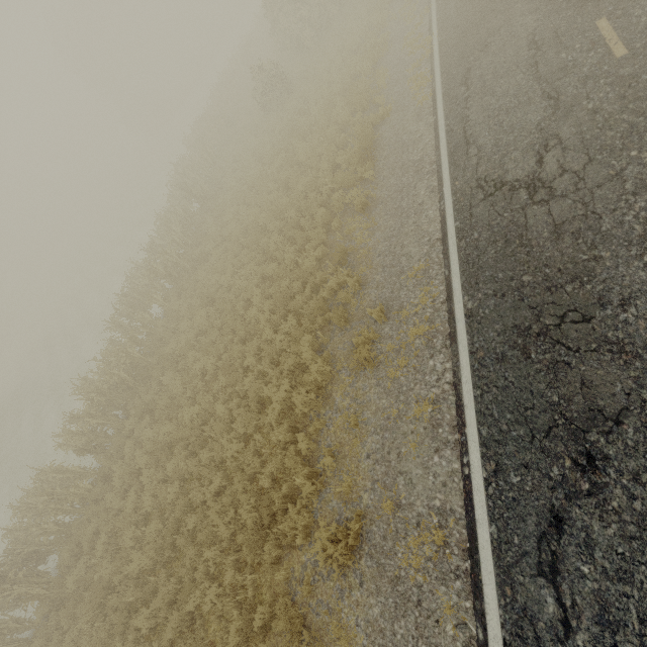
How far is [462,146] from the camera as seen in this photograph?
8.30 m

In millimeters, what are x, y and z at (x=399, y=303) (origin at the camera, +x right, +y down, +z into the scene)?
(1770, -457, 7504)

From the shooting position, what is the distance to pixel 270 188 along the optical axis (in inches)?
562

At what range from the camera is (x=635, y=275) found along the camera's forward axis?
4.80m

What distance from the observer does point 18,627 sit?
10391 millimetres

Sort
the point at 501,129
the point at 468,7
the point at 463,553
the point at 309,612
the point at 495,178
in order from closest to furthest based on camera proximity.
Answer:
the point at 463,553 → the point at 309,612 → the point at 495,178 → the point at 501,129 → the point at 468,7

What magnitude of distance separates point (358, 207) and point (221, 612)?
1040cm

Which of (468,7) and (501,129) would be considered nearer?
(501,129)

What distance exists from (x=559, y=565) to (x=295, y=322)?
7.00m

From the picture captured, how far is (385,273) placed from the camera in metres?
8.20

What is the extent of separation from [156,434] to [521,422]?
10844mm

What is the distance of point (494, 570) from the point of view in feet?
14.3

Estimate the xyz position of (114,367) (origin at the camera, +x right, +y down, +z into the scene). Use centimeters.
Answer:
(-877, 185, 1359)

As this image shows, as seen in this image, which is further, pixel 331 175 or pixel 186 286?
pixel 186 286

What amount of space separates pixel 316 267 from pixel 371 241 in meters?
2.08

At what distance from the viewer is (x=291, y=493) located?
7.05 m

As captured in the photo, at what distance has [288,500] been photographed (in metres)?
6.95

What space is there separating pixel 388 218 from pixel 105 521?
12846mm

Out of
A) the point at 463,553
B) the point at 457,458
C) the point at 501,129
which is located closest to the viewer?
the point at 463,553

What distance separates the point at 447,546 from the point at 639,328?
4.19m

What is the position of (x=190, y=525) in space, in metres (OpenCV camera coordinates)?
(-3.34, 5.07, 8.13)

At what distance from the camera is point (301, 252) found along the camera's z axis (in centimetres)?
1127

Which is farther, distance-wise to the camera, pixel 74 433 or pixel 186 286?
pixel 186 286
